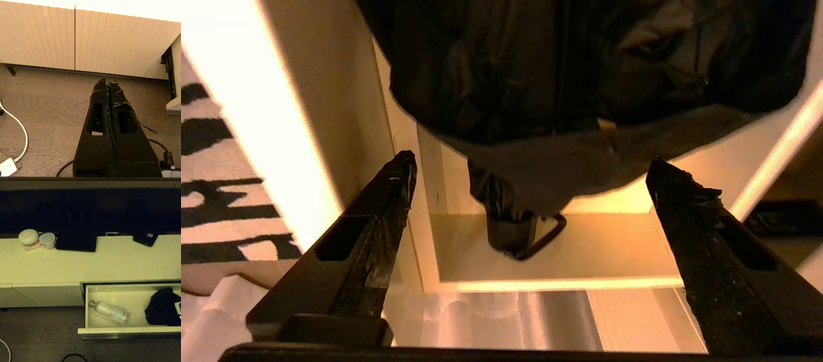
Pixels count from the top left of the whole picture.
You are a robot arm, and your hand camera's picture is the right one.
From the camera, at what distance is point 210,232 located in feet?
2.020

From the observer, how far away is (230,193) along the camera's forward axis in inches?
22.84

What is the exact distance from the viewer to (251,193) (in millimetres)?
585

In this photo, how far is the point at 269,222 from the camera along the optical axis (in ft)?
2.036

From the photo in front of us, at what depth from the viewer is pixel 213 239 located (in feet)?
2.047

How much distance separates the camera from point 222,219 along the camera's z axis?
605 mm

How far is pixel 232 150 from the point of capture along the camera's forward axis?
1.753 ft

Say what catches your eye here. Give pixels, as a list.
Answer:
- drawer floor (607, 245)

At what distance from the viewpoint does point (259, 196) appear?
59.3 centimetres
